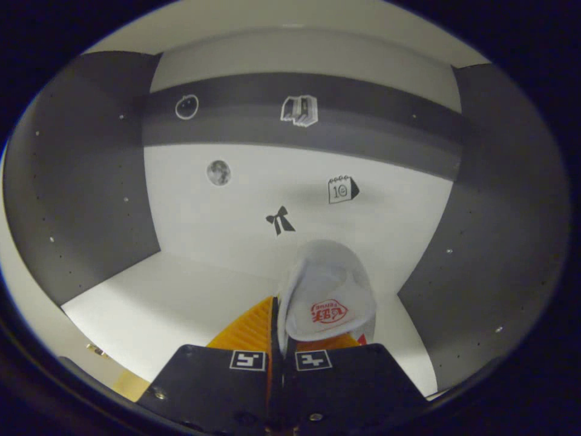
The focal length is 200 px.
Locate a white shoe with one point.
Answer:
(326, 290)

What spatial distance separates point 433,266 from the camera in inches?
8.75

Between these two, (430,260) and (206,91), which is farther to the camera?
(430,260)

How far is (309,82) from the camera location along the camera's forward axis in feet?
0.584

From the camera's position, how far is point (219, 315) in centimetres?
21.7

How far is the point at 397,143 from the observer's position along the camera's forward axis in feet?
0.646

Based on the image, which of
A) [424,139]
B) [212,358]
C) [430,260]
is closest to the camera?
[212,358]

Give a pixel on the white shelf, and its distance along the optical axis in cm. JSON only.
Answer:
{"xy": [163, 303], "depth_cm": 20.7}

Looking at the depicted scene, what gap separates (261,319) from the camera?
106mm

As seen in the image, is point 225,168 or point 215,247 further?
point 215,247

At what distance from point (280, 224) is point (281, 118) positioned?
0.529ft

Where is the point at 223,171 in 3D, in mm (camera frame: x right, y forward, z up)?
(-91, 245, 73)

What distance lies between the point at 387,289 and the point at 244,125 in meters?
0.380

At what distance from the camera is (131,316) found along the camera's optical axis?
0.153 m

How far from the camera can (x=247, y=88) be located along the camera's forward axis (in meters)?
0.188

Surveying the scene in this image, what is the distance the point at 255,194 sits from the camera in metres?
0.255

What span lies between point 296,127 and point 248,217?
15.4 centimetres

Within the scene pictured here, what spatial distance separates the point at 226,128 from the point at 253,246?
0.201m

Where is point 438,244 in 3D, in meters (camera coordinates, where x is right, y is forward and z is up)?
(0.222, 0.223, -0.043)
